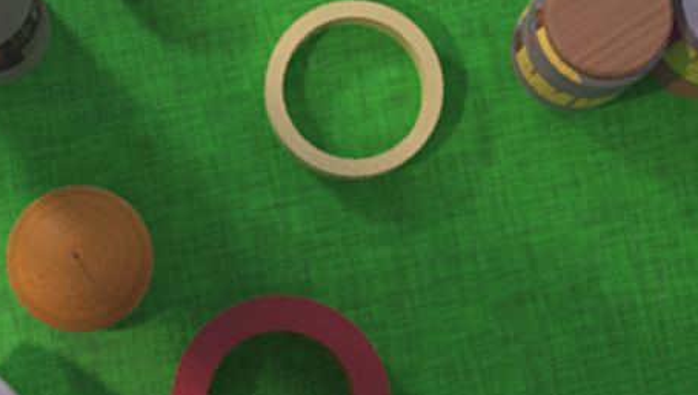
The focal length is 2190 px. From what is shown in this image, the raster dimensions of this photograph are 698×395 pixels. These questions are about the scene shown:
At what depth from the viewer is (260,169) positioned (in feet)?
3.84

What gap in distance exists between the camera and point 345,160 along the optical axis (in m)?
1.15

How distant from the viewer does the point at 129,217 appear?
3.642 feet

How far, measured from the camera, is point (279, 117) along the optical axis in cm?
114.8

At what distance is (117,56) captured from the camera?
117.0cm

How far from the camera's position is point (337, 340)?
43.92 inches

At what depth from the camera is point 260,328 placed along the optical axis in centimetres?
111.4

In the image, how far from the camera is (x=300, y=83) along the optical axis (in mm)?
1175

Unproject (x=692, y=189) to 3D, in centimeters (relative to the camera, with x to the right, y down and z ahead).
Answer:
(18.4, -0.4, 118.2)

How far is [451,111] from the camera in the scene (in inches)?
46.38
